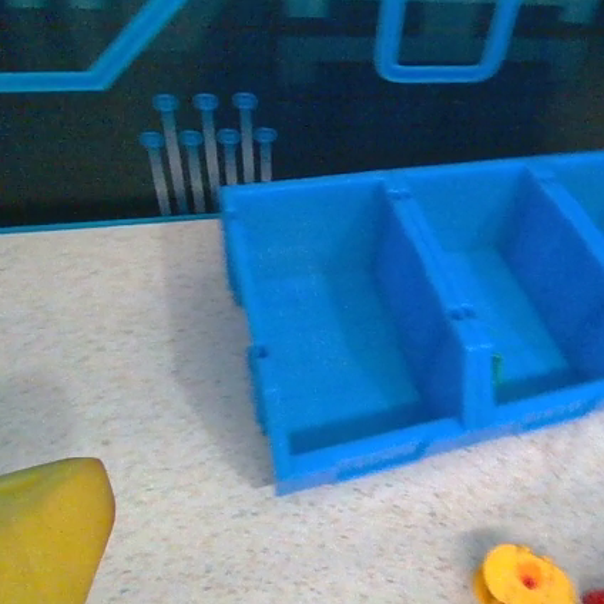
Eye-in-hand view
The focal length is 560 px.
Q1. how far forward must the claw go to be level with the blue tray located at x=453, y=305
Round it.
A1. Something like 30 cm.

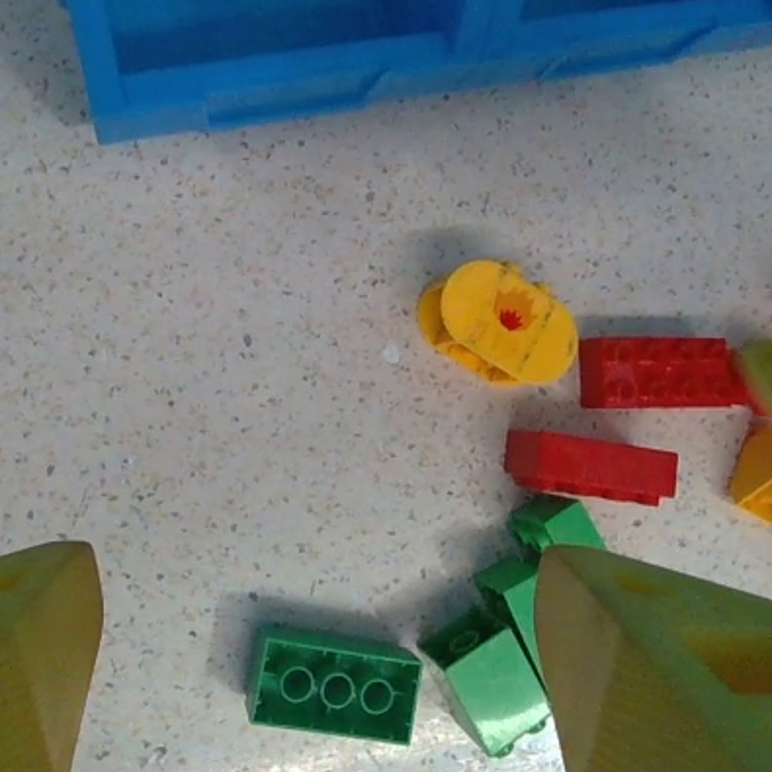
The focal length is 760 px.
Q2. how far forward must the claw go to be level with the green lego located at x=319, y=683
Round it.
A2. Something like 13 cm.

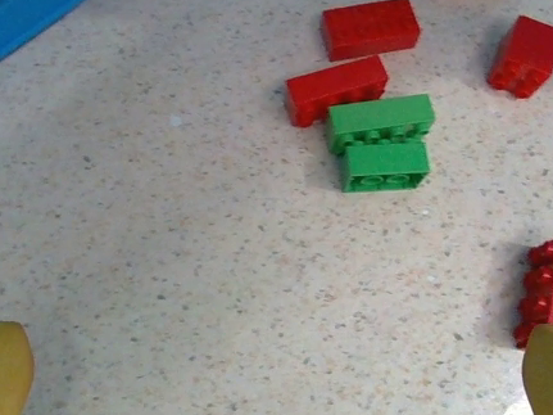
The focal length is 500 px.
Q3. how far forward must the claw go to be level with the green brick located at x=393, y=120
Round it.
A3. Something like 22 cm.

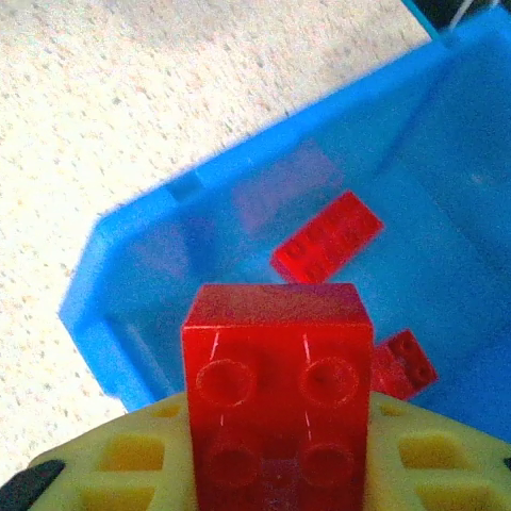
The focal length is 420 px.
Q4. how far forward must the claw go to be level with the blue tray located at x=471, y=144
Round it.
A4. Something like 17 cm.

